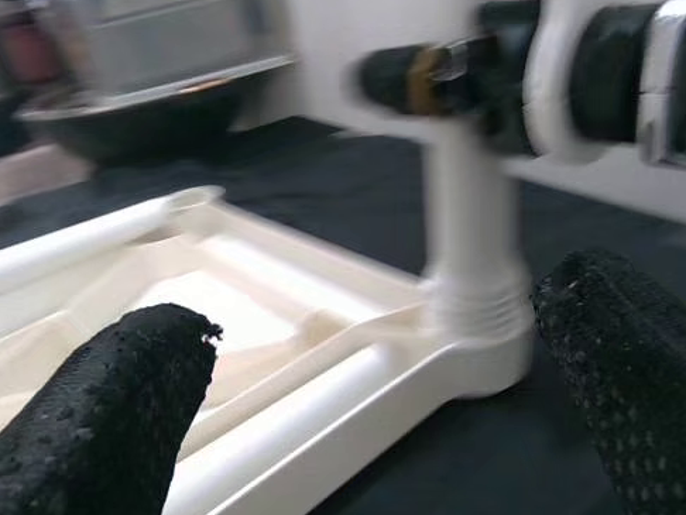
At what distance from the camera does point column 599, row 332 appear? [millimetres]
82mm
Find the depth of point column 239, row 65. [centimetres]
80.2cm
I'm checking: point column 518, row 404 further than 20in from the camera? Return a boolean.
false
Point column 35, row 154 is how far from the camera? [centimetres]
100.1cm
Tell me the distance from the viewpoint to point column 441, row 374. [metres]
0.269m
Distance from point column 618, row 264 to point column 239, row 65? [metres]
0.785m
